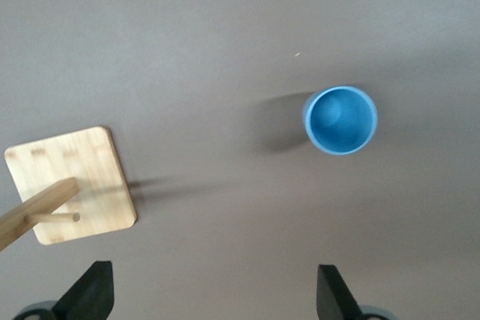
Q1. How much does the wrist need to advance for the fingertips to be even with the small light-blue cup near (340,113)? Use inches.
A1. I'd say 13 in.

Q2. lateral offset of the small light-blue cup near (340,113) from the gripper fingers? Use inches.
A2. Looks like 6 in right.

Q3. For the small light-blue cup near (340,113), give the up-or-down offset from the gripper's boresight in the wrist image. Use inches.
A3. Approximately 3 in up.

